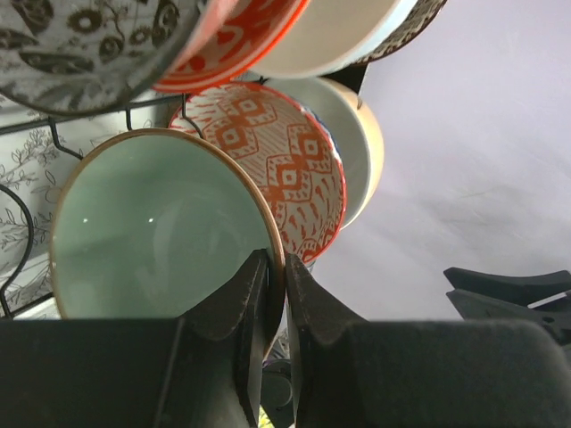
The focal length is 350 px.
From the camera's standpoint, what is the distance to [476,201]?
0.49 meters

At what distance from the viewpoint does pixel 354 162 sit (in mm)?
217

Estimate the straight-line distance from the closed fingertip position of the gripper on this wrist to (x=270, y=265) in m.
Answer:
0.02

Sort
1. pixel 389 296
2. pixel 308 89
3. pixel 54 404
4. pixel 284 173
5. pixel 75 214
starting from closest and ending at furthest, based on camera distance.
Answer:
pixel 54 404, pixel 75 214, pixel 308 89, pixel 284 173, pixel 389 296

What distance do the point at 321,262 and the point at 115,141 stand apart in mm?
582

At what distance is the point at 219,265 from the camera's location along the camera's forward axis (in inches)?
7.02

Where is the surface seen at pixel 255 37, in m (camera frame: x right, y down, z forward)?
(-0.007, -0.053, 0.103)

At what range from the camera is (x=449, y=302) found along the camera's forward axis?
569mm

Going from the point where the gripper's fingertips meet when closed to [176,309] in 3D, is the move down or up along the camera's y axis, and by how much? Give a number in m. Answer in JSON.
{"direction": "down", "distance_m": 0.031}

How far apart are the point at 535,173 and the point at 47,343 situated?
1.785 feet

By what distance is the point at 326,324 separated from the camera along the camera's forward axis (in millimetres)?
75

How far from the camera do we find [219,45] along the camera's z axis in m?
0.12

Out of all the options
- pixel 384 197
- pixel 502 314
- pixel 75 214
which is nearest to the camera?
pixel 75 214

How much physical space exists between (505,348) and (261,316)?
0.09 m

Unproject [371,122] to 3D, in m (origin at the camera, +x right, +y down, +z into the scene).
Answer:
(0.061, -0.062, 0.228)

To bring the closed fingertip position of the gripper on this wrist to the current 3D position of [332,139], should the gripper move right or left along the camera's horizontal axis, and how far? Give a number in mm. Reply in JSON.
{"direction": "right", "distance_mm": 29}

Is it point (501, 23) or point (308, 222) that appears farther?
point (501, 23)

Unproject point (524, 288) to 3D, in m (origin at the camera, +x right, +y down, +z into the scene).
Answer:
(0.258, 0.075, 0.363)

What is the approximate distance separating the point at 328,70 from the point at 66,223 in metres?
0.14

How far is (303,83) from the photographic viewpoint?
0.723ft

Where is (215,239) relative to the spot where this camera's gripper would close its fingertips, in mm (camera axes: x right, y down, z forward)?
(-30, -7, 27)

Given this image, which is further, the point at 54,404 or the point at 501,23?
the point at 501,23

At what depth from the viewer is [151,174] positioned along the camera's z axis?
16.7cm

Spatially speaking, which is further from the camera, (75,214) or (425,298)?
(425,298)

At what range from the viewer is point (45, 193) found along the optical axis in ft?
0.57

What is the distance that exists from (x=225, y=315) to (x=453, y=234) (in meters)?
0.52

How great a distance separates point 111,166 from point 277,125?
0.11 m
